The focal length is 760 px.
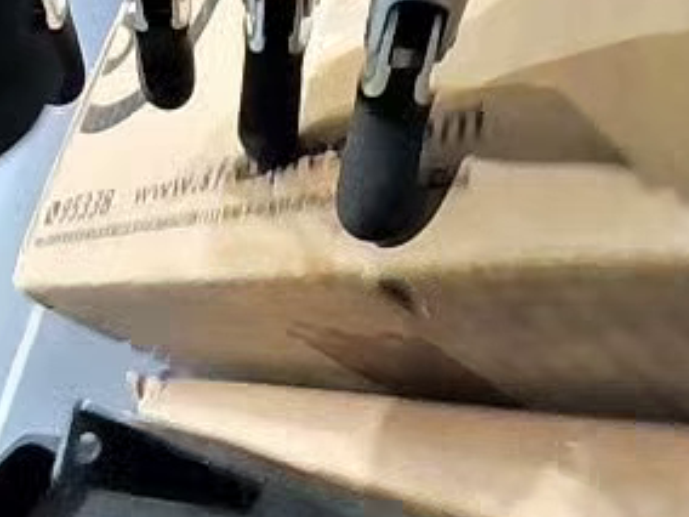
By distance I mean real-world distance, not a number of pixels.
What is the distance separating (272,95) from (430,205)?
0.039 metres

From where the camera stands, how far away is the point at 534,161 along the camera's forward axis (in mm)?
120

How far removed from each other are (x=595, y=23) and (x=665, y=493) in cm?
7.8

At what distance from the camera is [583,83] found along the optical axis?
11.9 cm

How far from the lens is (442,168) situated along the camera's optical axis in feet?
0.430

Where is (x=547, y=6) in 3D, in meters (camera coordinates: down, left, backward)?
(-0.041, -0.033, -0.128)

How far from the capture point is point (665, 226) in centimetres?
10.4

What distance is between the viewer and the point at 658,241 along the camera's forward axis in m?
0.104

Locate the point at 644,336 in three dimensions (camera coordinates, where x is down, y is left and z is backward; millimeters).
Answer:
(12, -45, -125)

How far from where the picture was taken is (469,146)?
0.424 ft

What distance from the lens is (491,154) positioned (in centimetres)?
12.6

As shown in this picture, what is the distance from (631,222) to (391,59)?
0.040m

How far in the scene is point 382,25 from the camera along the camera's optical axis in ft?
0.362

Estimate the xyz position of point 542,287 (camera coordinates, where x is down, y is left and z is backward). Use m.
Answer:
(0.004, -0.029, -0.119)

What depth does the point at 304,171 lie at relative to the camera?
156mm
